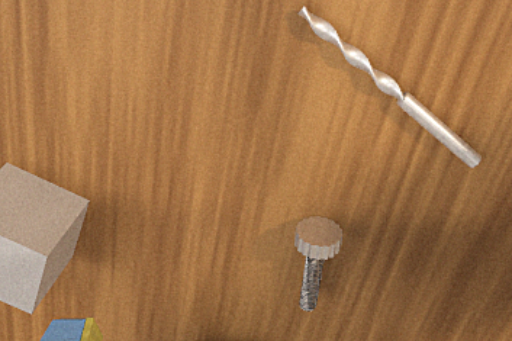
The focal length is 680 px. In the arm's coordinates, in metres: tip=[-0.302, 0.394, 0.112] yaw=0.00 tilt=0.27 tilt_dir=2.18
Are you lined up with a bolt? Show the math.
Bolt: pixel (316, 247)
Spot straight below the gripper: (369, 164)
Offset right in the picture ≈ -0.012 m
Offset up in the picture ≈ -0.018 m
Picture right, in the arm's axes = (cos(yaw), sin(yaw)) = (cos(0.00), sin(0.00)) = (1.000, 0.000)
Picture up, in the arm's axes = (-sin(yaw), cos(yaw)) = (0.000, 1.000)
Move = offset right · picture right + offset up · picture up = -0.012 · (1.000, 0.000) + (-0.018) · (0.000, 1.000) = (-0.012, -0.018) m
Target = tip + move = (-0.302, 0.394) + (-0.012, -0.018) = (-0.314, 0.376) m
Length of the move = √((-0.012)² + (-0.018)²) = 0.022 m
Lined up (within 0.02 m)? 0.022 ≥ 0.02, so no
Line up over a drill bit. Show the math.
Drill bit: pixel (395, 90)
Spot straight below the gripper: (369, 164)
Offset right in the picture ≈ 0.006 m
Offset up in the picture ≈ 0.021 m
Picture right, in the arm's axes = (cos(yaw), sin(yaw)) = (cos(0.00), sin(0.00)) = (1.000, 0.000)
Picture up, in the arm's axes = (-sin(yaw), cos(yaw)) = (0.000, 1.000)
Move = offset right · picture right + offset up · picture up = 0.006 · (1.000, 0.000) + 0.021 · (0.000, 1.000) = (0.006, 0.021) m
Target = tip + move = (-0.302, 0.394) + (0.006, 0.021) = (-0.296, 0.415) m
Length of the move = √(0.006² + 0.021²) = 0.022 m
Already lined up (within 0.02 m)? 0.022 ≥ 0.02, so no
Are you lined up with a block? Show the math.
Block: pixel (15, 237)
Spot straight below the gripper: (369, 164)
Offset right in the picture ≈ -0.086 m
Offset up in the picture ≈ -0.014 m
Picture right, in the arm's axes = (cos(yaw), sin(yaw)) = (cos(0.00), sin(0.00)) = (1.000, 0.000)
Picture up, in the arm's axes = (-sin(yaw), cos(yaw)) = (0.000, 1.000)
Move = offset right · picture right + offset up · picture up = -0.086 · (1.000, 0.000) + (-0.014) · (0.000, 1.000) = (-0.086, -0.014) m
Target = tip + move = (-0.302, 0.394) + (-0.086, -0.014) = (-0.388, 0.380) m
Length of the move = √((-0.086)² + (-0.014)²) = 0.087 m
Lined up (within 0.02 m)? 0.087 ≥ 0.02, so no
